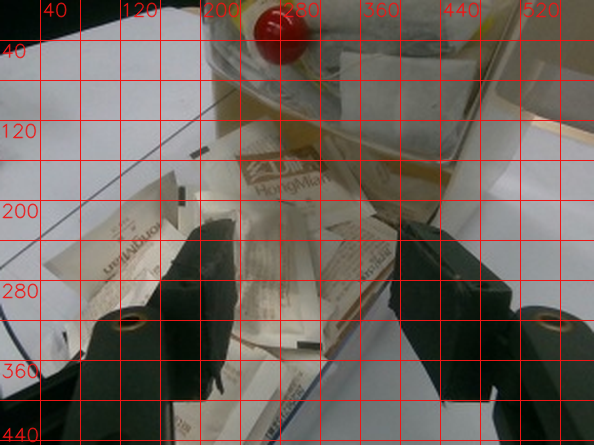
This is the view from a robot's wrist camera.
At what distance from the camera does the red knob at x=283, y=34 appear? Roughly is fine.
The red knob at x=283, y=34 is at a depth of 123 millimeters.

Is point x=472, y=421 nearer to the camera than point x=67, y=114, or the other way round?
From the camera's viewpoint, the closer of point x=67, y=114 and point x=472, y=421 is point x=472, y=421.

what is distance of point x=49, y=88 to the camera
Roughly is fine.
Measured from the camera, point x=49, y=88 is 358 millimeters away.

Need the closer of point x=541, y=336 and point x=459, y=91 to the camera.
Out of point x=541, y=336 and point x=459, y=91, closest to the camera is point x=541, y=336.

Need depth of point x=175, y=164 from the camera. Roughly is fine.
The depth of point x=175, y=164 is 194 millimeters.

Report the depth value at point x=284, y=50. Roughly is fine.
Point x=284, y=50 has a depth from the camera of 125 millimeters.

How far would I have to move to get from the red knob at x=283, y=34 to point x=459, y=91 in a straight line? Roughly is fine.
The distance separating the red knob at x=283, y=34 and point x=459, y=91 is roughly 55 millimeters.

